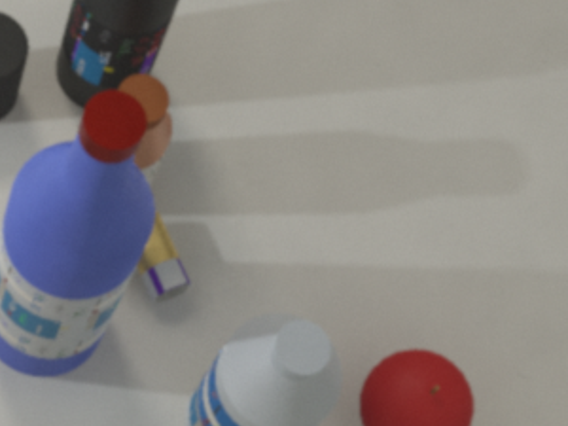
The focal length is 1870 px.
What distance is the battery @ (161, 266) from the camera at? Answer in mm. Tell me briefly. The distance between the lens and the battery @ (161, 266) is 1131 mm.
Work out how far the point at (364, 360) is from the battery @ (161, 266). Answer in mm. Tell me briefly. The point at (364, 360) and the battery @ (161, 266) sit about 142 mm from each other.
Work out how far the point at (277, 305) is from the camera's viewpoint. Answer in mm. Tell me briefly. From the lens, the point at (277, 305) is about 1167 mm away.
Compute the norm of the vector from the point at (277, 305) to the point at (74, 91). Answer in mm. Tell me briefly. Between the point at (277, 305) and the point at (74, 91), the distance is 185 mm.
